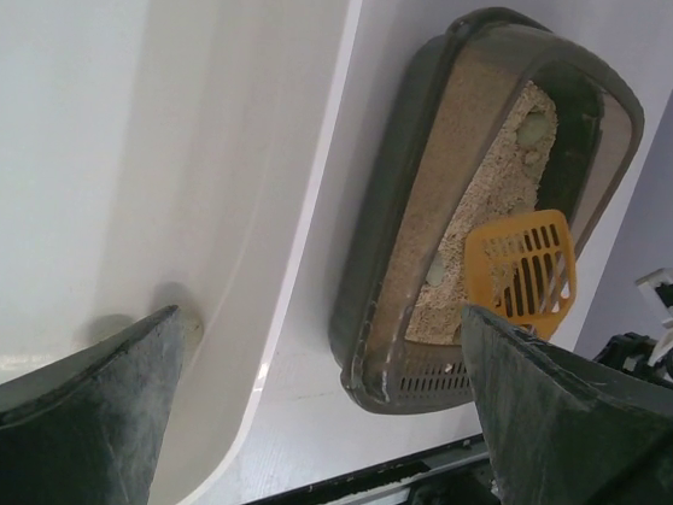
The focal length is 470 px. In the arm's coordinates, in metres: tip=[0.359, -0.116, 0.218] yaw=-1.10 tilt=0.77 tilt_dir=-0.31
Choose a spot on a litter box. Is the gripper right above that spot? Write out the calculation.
Litter box: pixel (464, 80)
Going straight down, the gripper lands at: (148, 199)
Offset right in the image ≈ 0.211 m
Offset up in the image ≈ 0.073 m
Image right, in the arm's axes = (cos(yaw), sin(yaw)) = (cos(-1.10), sin(-1.10)) = (0.454, -0.891)
Image up, in the arm's axes = (-sin(yaw), cos(yaw)) = (0.891, 0.454)
Move = offset right × image right + offset up × image up = 0.211 × (0.454, -0.891) + 0.073 × (0.891, 0.454) = (0.161, -0.155) m
Target = tip + move = (0.359, -0.116) + (0.161, -0.155) = (0.520, -0.271) m
Length of the move = √(0.161² + (-0.155)²) = 0.223 m
Lined up (within 0.02 m)? 0.223 ≥ 0.02, so no
